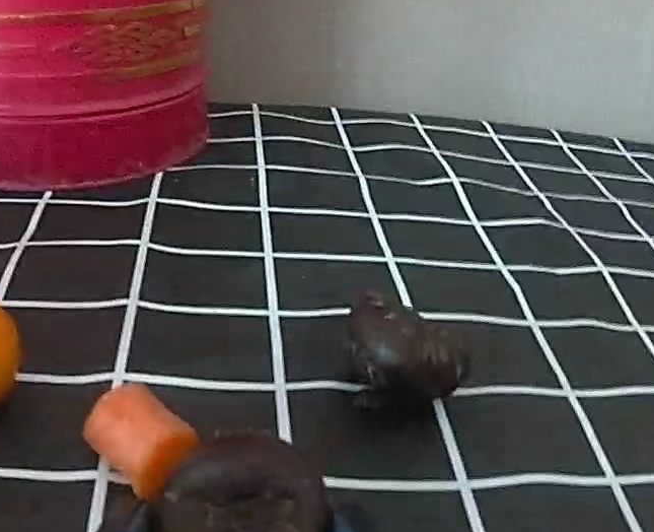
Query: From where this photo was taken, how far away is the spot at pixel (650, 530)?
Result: 18.1 centimeters
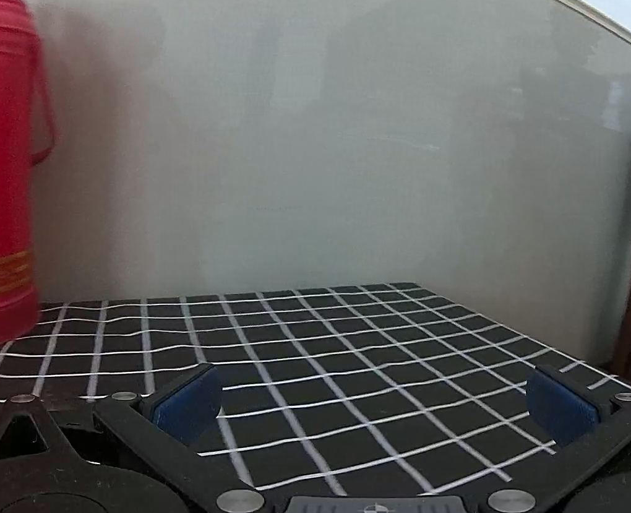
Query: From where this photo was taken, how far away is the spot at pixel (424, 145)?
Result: 64.4 centimeters
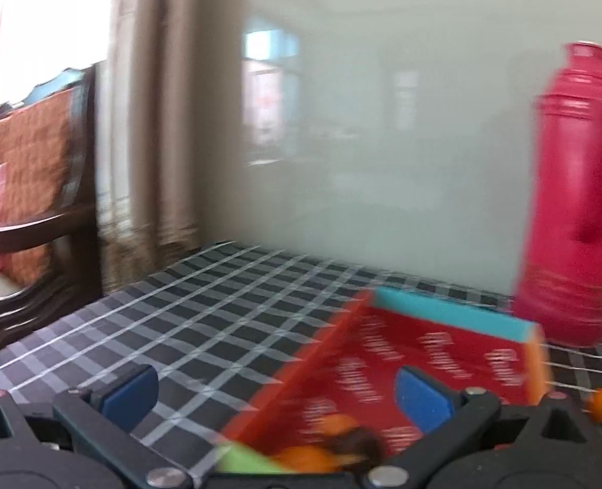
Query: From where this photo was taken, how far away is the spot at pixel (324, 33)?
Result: 55.8 centimeters
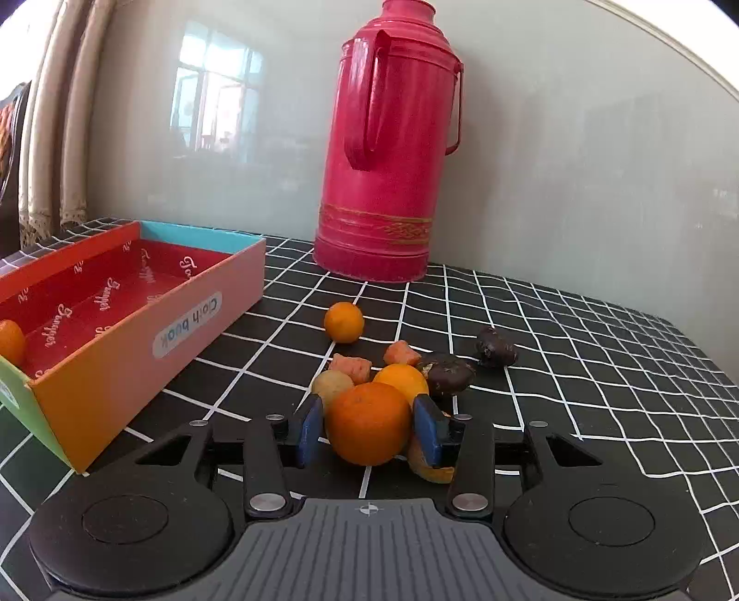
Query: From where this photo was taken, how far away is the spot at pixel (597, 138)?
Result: 39.7 centimeters
